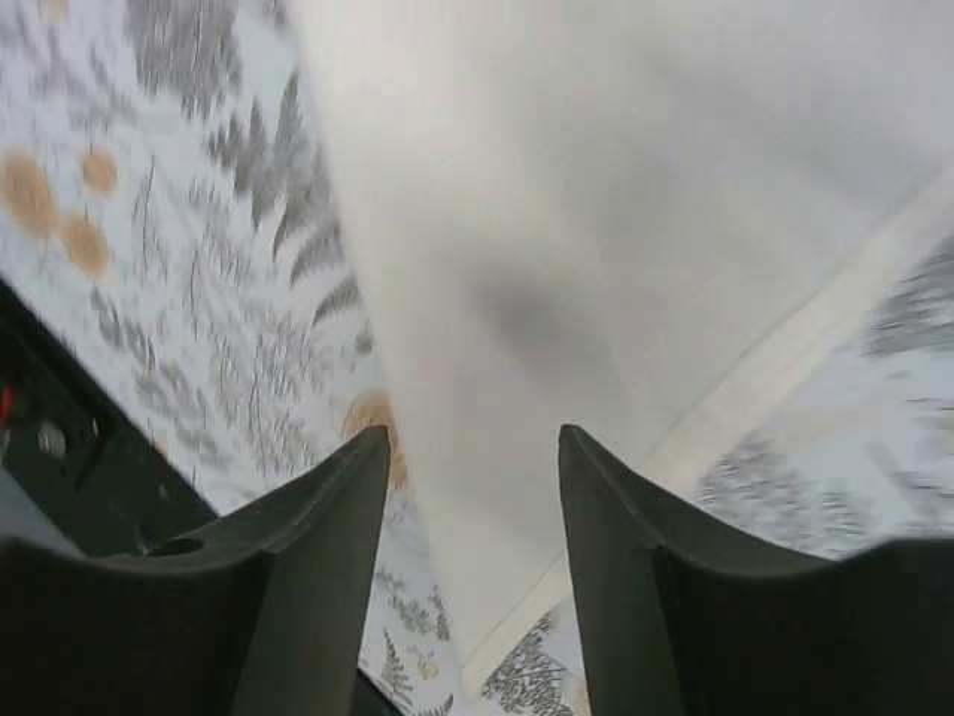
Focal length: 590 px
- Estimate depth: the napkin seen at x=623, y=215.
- 0.176 meters
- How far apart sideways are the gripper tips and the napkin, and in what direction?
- Right by 0.045 meters
